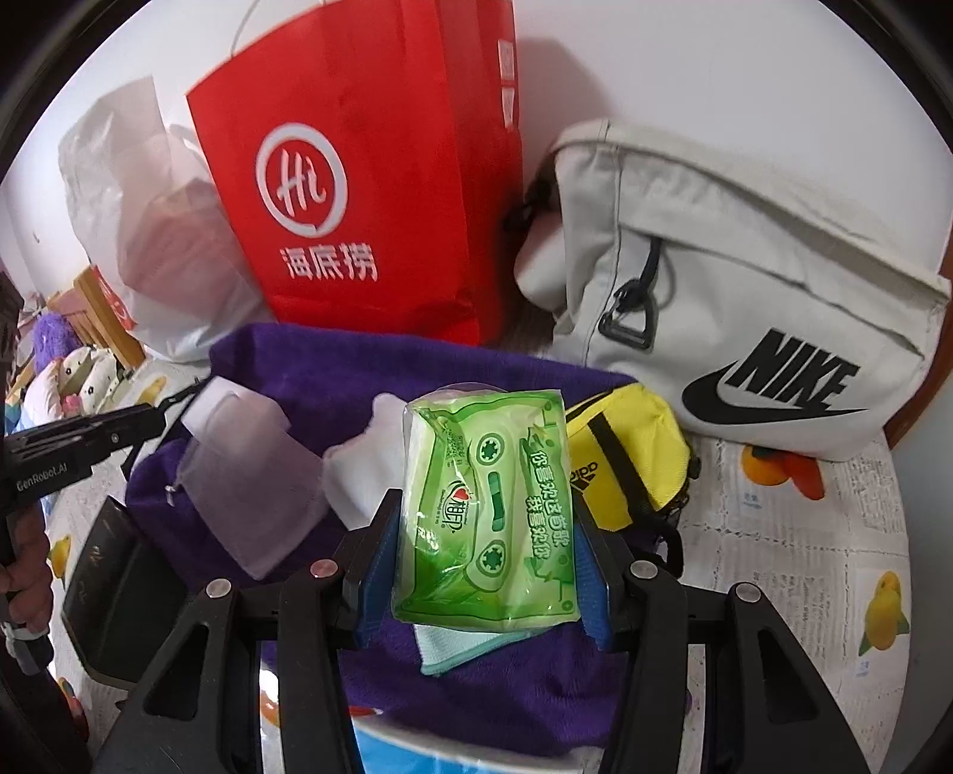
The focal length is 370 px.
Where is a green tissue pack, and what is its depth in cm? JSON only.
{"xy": [484, 555], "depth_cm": 9.4}
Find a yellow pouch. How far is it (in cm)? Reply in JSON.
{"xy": [633, 461], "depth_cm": 16.1}
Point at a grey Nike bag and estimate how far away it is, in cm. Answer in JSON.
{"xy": [693, 270], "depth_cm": 15.9}
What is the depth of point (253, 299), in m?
0.311
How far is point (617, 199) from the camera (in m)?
0.165
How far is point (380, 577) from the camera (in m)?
0.079
